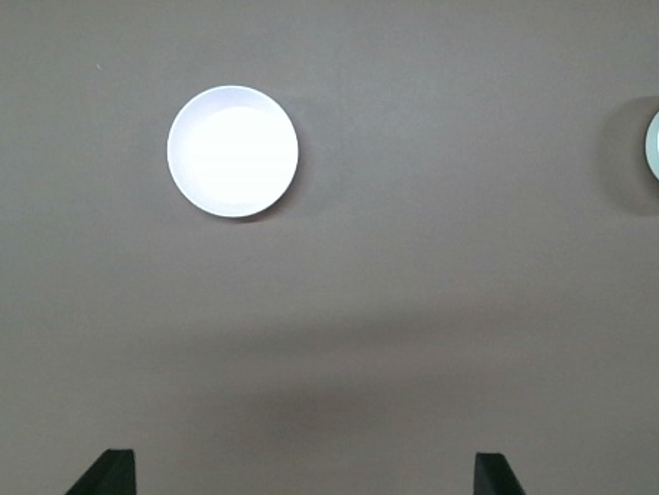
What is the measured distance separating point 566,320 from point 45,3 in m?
0.600

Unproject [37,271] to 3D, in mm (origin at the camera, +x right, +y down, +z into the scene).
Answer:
(-292, 24, 578)

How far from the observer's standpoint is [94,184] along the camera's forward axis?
0.571 meters

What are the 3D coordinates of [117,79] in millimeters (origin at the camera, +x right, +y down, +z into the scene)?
(-206, -164, 562)

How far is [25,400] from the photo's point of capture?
588 millimetres

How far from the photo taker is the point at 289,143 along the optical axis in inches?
21.73

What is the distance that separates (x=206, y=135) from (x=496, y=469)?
48.0cm

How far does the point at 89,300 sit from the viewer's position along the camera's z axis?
0.579 meters

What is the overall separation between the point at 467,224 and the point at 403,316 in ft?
0.366

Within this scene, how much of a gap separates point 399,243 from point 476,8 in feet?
0.786

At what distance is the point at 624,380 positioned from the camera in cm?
57.9

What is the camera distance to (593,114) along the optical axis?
55.6 cm

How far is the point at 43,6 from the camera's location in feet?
1.819

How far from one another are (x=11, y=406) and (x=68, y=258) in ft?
0.540

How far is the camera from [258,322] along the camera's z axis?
578mm

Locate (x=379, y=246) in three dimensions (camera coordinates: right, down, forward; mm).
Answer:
(50, -1, 571)

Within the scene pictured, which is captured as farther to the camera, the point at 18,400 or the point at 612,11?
the point at 18,400

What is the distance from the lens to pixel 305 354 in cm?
57.9

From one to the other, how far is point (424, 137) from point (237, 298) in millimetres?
245
